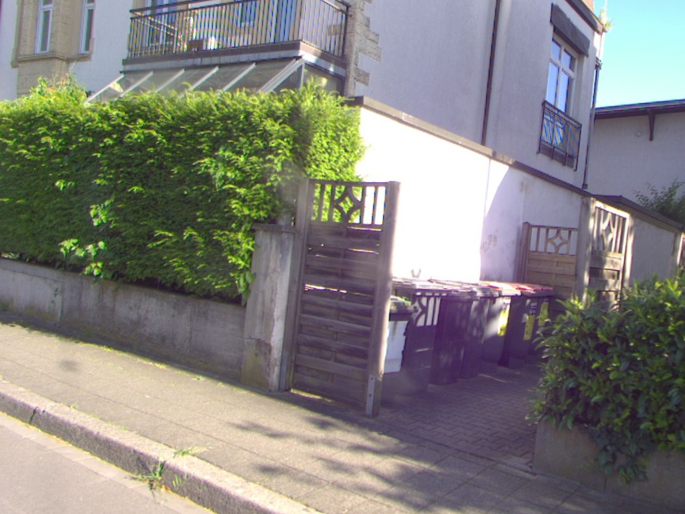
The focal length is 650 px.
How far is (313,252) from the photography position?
5773 mm

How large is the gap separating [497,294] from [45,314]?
5.39m

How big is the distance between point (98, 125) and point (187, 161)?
5.07 feet

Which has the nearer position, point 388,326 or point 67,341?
point 388,326

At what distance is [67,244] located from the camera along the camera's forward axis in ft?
24.5

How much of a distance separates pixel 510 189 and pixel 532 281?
1.32m

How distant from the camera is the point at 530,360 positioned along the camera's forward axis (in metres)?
8.65

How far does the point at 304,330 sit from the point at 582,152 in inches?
613

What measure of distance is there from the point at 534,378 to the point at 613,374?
4.04 metres

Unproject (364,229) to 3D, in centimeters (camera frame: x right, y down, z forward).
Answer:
(19, -21, 541)

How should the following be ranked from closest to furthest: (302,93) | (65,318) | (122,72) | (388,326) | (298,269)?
(388,326)
(298,269)
(302,93)
(65,318)
(122,72)

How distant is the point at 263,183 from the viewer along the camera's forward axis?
6.00 m

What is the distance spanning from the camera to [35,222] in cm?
850

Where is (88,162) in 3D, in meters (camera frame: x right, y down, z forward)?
(-2.72, -0.99, 7.71)

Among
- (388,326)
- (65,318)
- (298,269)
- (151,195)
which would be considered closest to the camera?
(388,326)

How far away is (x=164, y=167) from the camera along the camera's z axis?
6834 millimetres

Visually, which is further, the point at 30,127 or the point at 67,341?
the point at 30,127

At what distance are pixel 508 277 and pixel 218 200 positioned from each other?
4638 millimetres

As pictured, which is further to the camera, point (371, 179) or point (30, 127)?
point (30, 127)

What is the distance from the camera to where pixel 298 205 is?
5924 mm

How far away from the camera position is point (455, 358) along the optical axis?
681cm

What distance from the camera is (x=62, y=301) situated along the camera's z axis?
8.20m

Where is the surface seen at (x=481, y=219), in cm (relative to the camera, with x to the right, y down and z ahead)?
(184, -48, 846)
